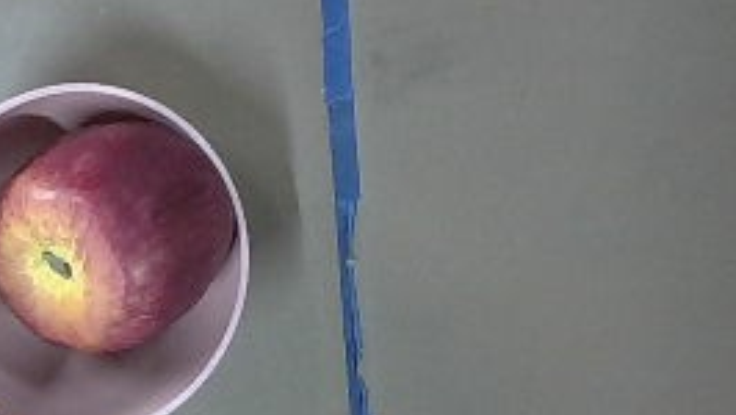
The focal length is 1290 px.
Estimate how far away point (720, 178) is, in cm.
48.3
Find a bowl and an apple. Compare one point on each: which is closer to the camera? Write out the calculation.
Bowl: pixel (34, 388), depth: about 47.3 cm
Apple: pixel (109, 236), depth: about 42.8 cm
Comparison: 42.8 < 47.3
Closer to the camera: apple
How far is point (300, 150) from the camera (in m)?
0.482
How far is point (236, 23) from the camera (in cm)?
47.0
